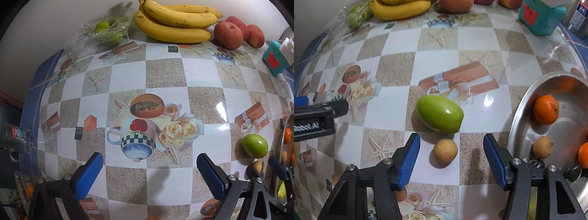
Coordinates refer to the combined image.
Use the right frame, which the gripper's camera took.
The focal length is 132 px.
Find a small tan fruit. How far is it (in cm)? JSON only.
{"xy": [445, 150], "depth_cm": 12.1}
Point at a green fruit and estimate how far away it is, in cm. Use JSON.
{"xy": [440, 114], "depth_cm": 12.4}
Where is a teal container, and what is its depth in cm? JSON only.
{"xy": [542, 13], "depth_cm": 15.4}
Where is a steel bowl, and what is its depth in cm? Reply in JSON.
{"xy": [522, 109], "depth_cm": 12.0}
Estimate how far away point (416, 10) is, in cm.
21.9
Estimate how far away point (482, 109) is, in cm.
15.6
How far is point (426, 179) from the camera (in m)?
0.129
